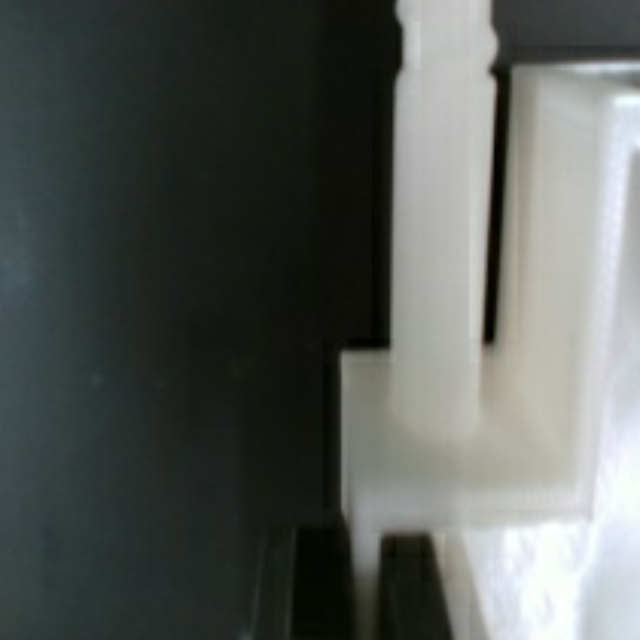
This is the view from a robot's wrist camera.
Question: The point at (x=10, y=458) is how far from the camera, in mm?
Answer: 101 millimeters.

Question: Quick one: depth of the point at (x=193, y=571), in mm?
Answer: 107 millimeters.

Question: Tell me the distance between the camera and the point at (x=278, y=59). (in mm)
Answer: 87 millimeters.

Question: Please compute the straight-line distance between the point at (x=324, y=184) and the point at (x=68, y=419). (in mm)
Answer: 59 millimeters.

